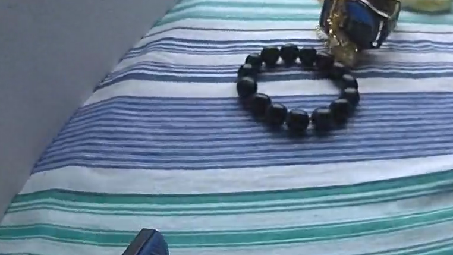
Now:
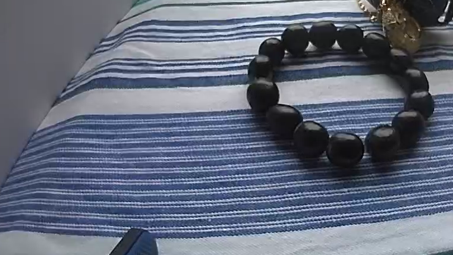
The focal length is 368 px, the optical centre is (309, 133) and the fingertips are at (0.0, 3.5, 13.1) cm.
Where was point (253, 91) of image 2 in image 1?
[241, 85]
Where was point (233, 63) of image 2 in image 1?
[228, 69]
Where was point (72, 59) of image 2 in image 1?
[110, 59]
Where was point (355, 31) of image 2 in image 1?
[311, 51]
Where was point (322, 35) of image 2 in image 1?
[288, 53]
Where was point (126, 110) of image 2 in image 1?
[153, 94]
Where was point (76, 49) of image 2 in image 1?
[114, 52]
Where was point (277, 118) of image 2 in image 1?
[255, 101]
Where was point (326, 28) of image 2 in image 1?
[291, 48]
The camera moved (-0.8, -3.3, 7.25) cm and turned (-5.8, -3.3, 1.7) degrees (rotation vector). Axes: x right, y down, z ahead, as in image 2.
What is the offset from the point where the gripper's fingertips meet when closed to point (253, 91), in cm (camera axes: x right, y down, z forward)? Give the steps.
Same point in image 1: (241, 85)
Lens distortion: small
With the camera's turn undone = (241, 85) rotated by (5.8, 3.3, -1.7) degrees = (260, 49)
Disparity in y = 49 - 91 = -42 px
Pixels from centre = 49 - 133 = -84 px
Depth = (focal length · move down - pixels from centre · move ahead) / disparity = (368 · (-3.3) - (-84) · 7.25) / (-42) = (-1214.4 - (-609)) / (-42) = -605.4 / (-42) = 14.4 cm
Right of the camera = (x - centre x) · depth / focal length = (253 - 309) · 14.4 / 368 = -2.2 cm
Down from the camera = (y - centre y) · depth / focal length = (91 - 133) · 14.4 / 368 = -1.6 cm
Offset = (right, down, depth) - fingertips = (-2.2, -1.6, 14.4) - (0.0, 3.5, 13.1) = (-2.2, -5.1, 1.3) cm
If I closed now, would that point be between the fingertips? no
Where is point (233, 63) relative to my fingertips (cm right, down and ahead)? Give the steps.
Same point in image 1: (228, 69)
Lens distortion: small
With the camera's turn undone = (228, 69) rotated by (5.8, 3.3, -1.7) degrees = (246, 33)
Disparity in y = 33 - 63 = -30 px
Pixels from centre = 33 - 133 = -100 px
Depth = (focal length · move down - pixels from centre · move ahead) / disparity = (368 · (-3.3) - (-100) · 7.25) / (-30) = (-1214.4 - (-725)) / (-30) = -489.4 / (-30) = 16.3 cm
Right of the camera = (x - centre x) · depth / focal length = (233 - 309) · 16.3 / 368 = -3.4 cm
Down from the camera = (y - centre y) · depth / focal length = (63 - 133) · 16.3 / 368 = -3.1 cm
Offset = (right, down, depth) - fingertips = (-3.4, -3.1, 16.3) - (0.0, 3.5, 13.1) = (-3.4, -6.6, 3.2) cm
If I closed now, would that point be between the fingertips? no
